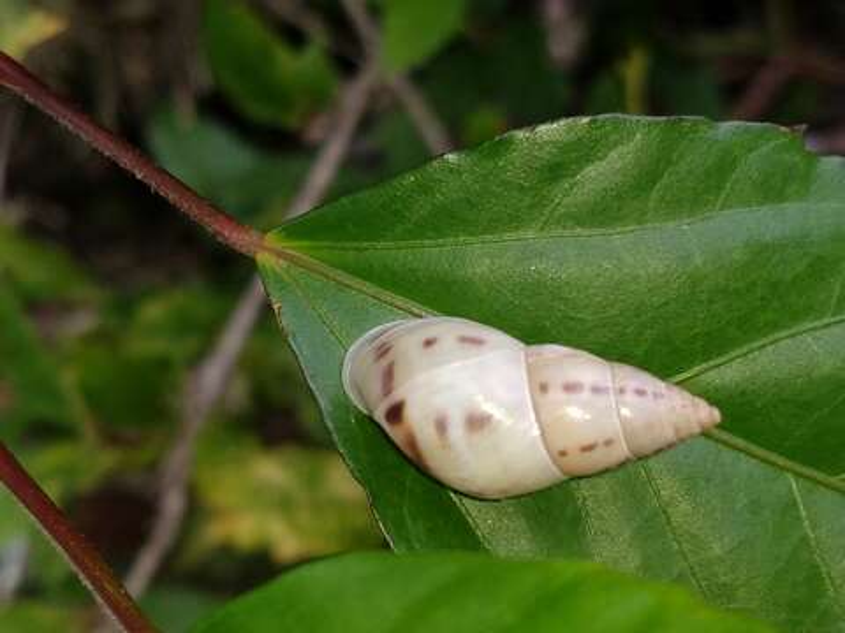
To grasp the white spiral shell at column 509, row 405, the gripper must open about 0.010m.
The white spiral shell at column 509, row 405 is at a depth of 0.131m.
Measured end to end, the white spiral shell at column 509, row 405 is approximately 0.025m.
